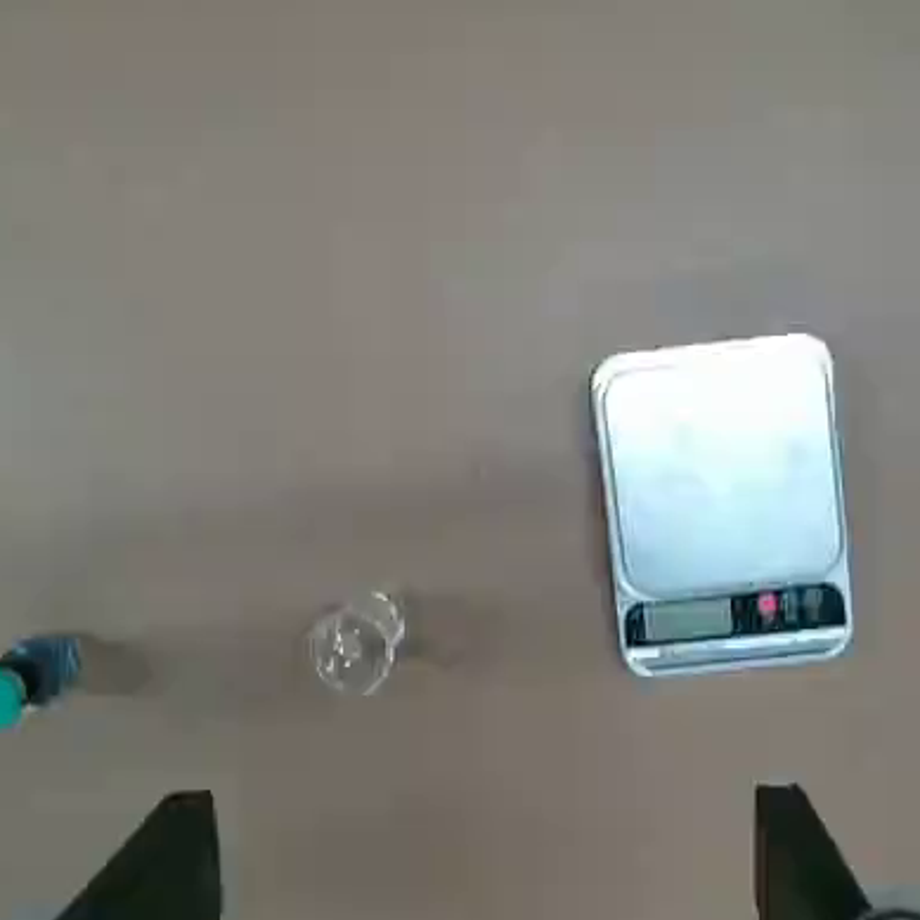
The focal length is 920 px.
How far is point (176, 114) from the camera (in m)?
0.575
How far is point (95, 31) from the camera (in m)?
0.572
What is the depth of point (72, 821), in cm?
62.3
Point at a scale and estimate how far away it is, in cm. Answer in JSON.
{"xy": [717, 433], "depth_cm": 55.0}
